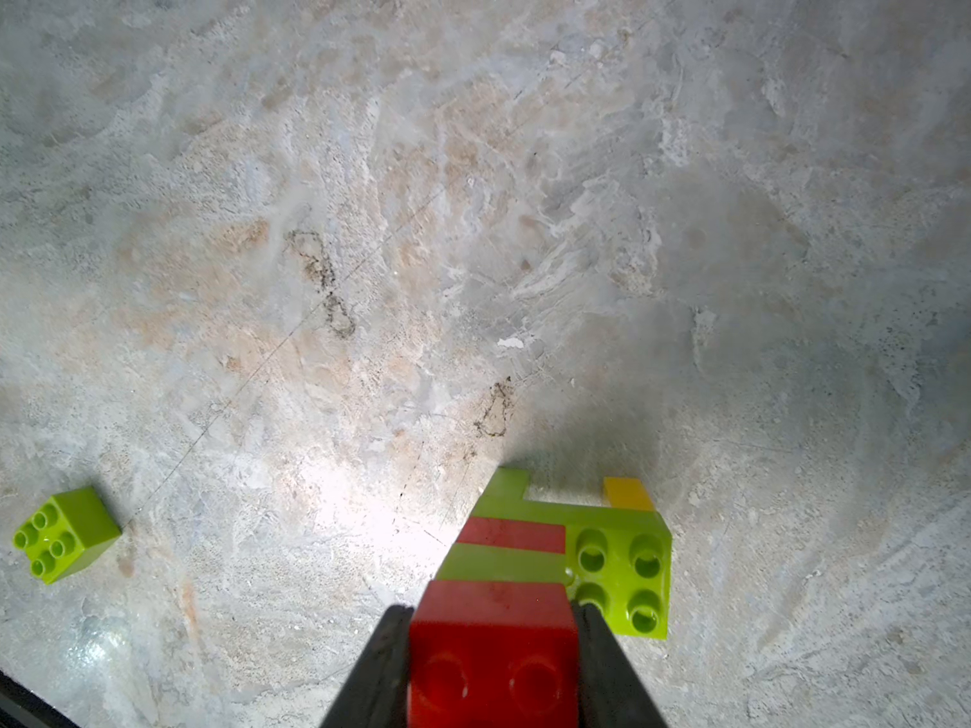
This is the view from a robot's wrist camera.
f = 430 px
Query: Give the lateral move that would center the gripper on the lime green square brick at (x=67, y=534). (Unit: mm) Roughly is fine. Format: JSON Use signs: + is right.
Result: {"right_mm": -212}
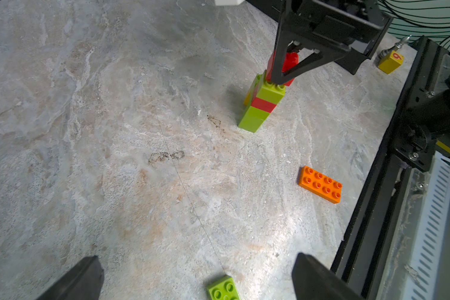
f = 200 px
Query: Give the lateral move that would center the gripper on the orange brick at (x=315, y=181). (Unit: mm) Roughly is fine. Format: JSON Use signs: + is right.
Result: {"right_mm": 187}
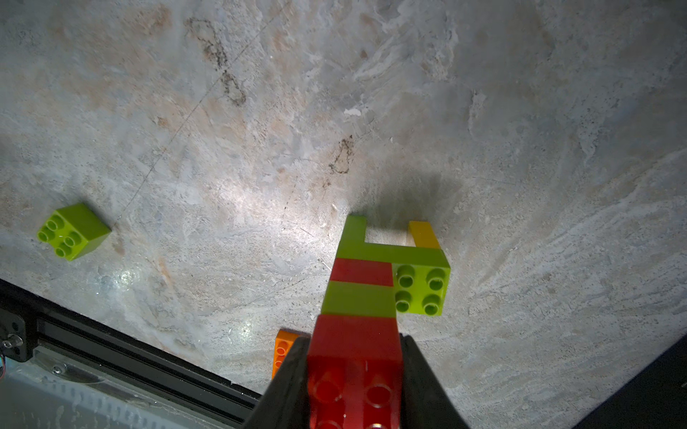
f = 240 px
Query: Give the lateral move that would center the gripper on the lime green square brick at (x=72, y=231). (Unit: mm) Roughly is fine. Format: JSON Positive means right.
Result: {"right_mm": -223}
